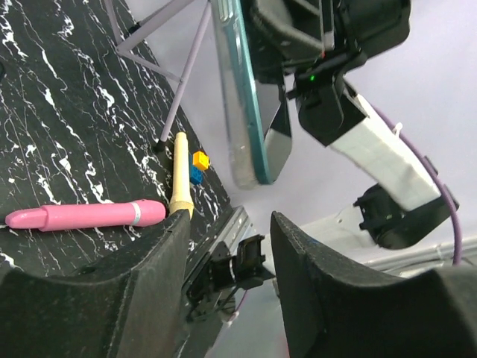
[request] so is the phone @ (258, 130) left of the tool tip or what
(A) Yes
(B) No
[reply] (B)
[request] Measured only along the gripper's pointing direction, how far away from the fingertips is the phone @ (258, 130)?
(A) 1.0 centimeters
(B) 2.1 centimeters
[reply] (B)
